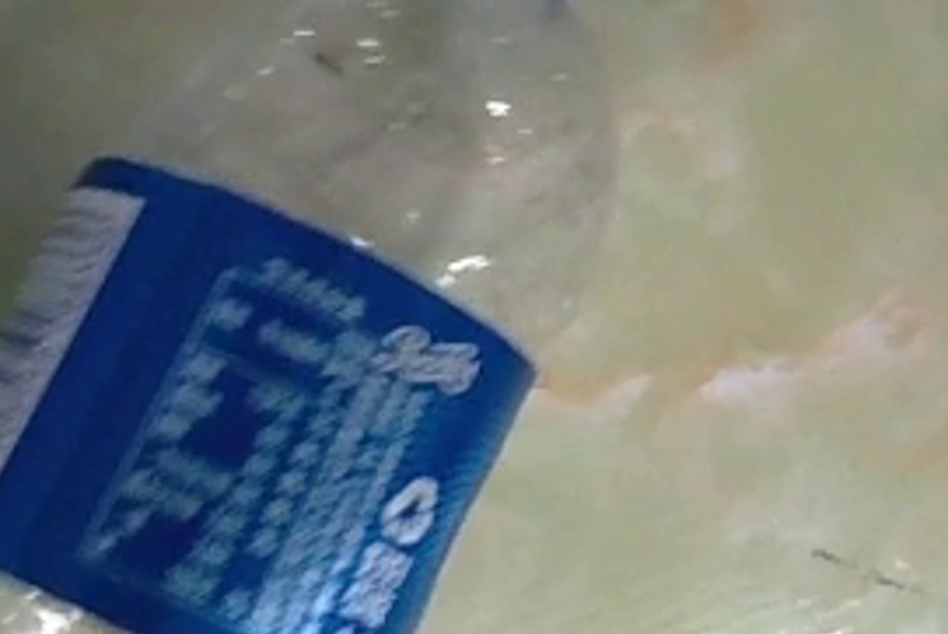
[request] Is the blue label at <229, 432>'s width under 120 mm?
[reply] yes
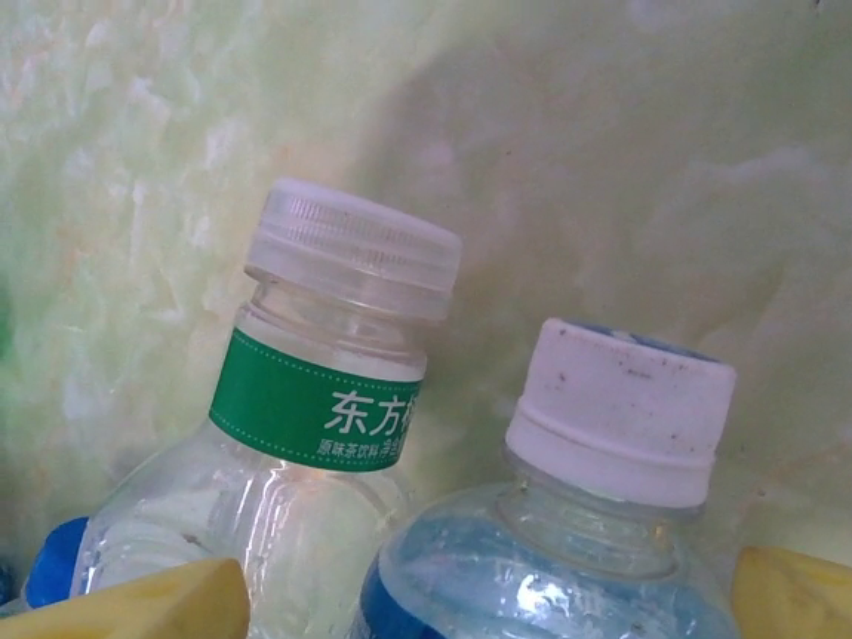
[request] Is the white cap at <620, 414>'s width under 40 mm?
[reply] yes
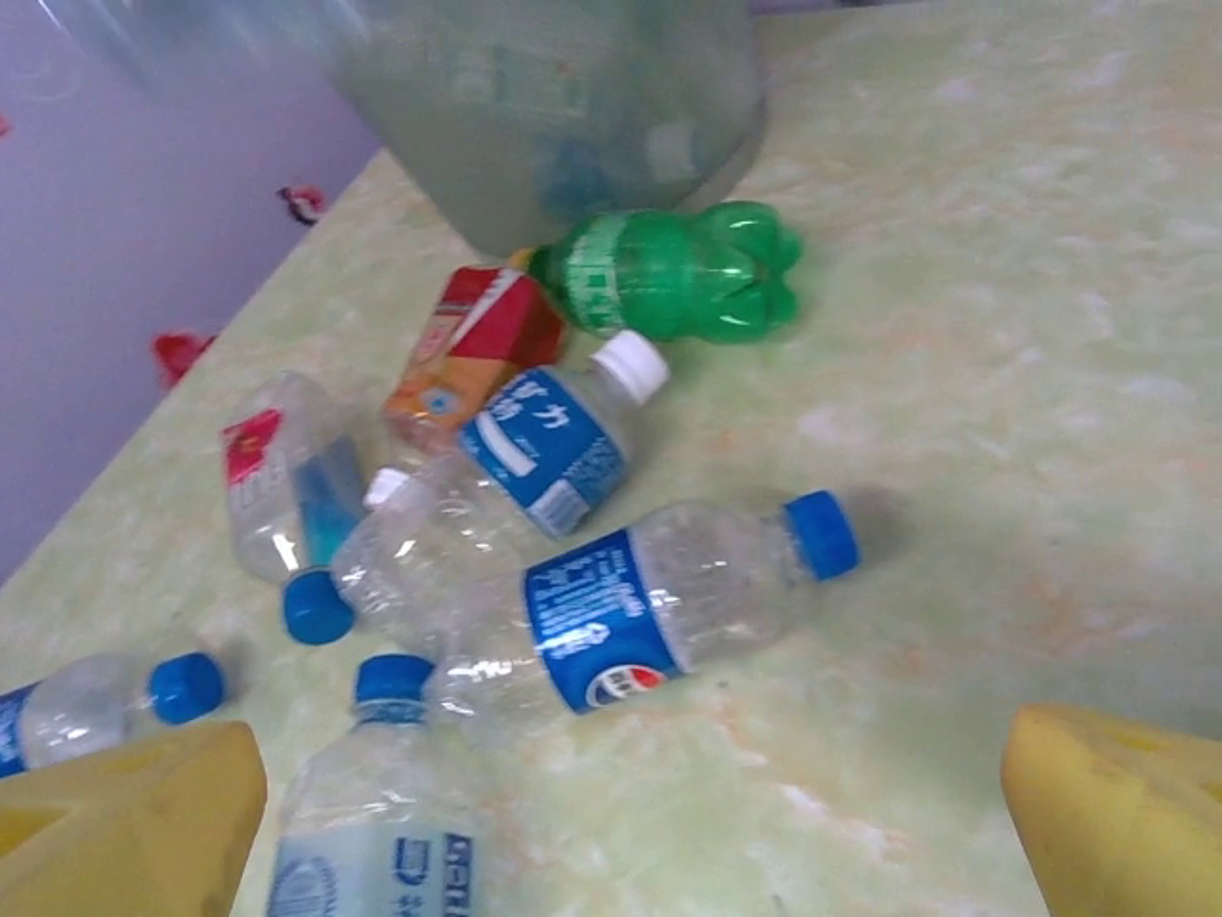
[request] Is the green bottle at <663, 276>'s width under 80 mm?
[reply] yes
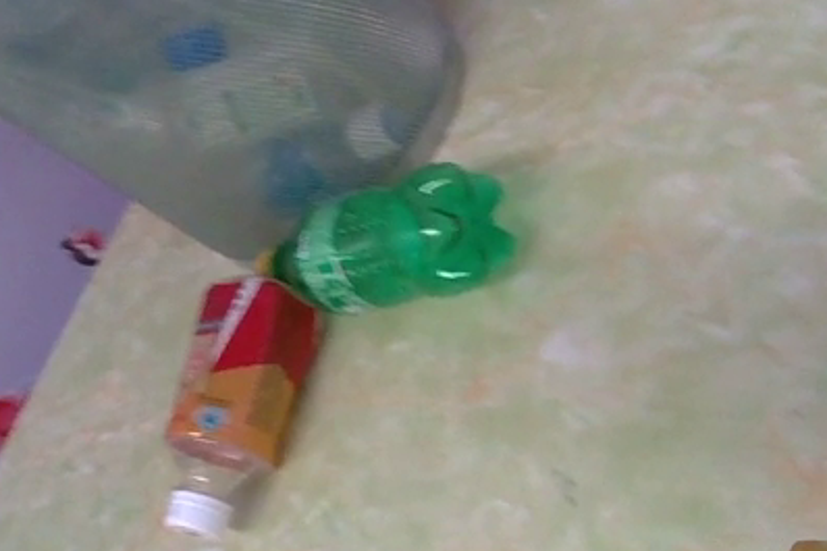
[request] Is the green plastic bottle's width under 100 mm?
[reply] yes
